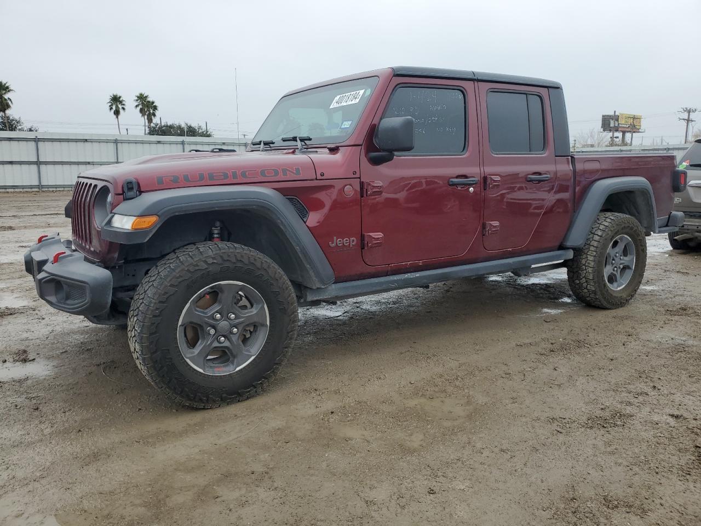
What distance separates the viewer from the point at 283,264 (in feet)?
11.9

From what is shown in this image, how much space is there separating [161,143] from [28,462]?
2369 centimetres

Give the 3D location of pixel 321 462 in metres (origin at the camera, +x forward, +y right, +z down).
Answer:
(2.58, -0.13, 0.92)

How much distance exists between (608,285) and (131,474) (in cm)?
426

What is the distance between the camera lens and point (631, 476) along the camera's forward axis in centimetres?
242

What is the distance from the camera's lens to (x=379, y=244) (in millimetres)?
3740

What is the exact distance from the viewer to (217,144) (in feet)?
78.4

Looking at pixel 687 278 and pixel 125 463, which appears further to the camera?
pixel 687 278

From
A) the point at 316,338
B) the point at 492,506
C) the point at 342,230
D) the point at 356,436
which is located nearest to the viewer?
the point at 492,506

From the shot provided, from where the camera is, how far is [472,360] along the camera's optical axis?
3.89 meters

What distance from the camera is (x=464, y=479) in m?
2.42

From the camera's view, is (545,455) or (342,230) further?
(342,230)

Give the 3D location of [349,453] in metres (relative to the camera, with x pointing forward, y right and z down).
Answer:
(2.65, 0.00, 0.90)

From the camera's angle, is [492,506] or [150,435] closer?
[492,506]

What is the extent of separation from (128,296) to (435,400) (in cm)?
194

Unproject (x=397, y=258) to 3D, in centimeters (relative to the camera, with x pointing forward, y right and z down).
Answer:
(386, 32, -3)

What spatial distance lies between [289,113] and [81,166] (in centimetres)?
2105

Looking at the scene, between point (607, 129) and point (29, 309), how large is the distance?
2088 inches

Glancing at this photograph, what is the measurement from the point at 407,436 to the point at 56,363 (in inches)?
100

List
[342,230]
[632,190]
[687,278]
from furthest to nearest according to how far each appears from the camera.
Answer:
[687,278]
[632,190]
[342,230]

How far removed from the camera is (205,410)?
124 inches

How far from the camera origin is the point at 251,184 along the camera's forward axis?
3.21 m

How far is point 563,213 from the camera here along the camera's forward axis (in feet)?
15.6
